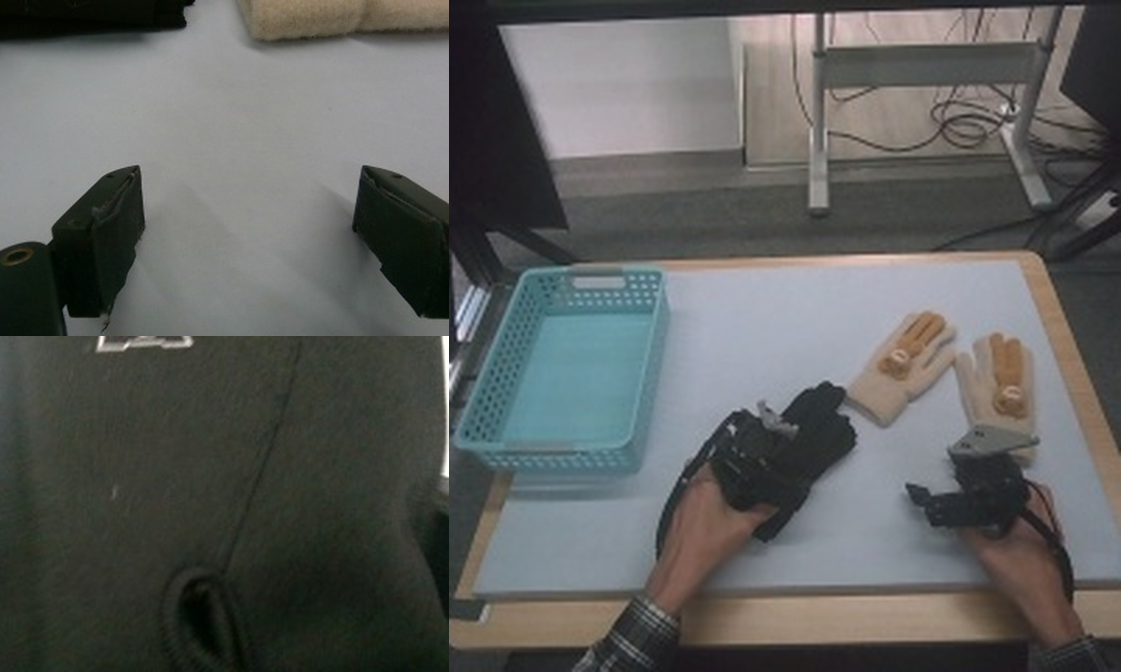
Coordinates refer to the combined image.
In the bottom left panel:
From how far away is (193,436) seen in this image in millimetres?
85

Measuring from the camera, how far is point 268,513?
3.22 inches

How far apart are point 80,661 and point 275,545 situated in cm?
3.5

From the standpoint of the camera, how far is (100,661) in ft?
0.22

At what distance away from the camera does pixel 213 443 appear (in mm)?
85

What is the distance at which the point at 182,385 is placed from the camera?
8.8 cm

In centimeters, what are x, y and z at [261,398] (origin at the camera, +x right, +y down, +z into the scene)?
(0.7, -1.9, 8.9)

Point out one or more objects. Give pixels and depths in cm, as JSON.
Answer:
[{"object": "black knitted fabric glove", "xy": [202, 498], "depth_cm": 8.1}]

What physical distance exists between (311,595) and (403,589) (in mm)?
15

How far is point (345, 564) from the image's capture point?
0.263 ft

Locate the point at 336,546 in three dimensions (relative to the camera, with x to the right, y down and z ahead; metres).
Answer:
(0.018, 0.007, 0.081)

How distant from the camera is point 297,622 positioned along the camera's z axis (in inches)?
3.01

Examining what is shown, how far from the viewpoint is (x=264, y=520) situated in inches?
3.20
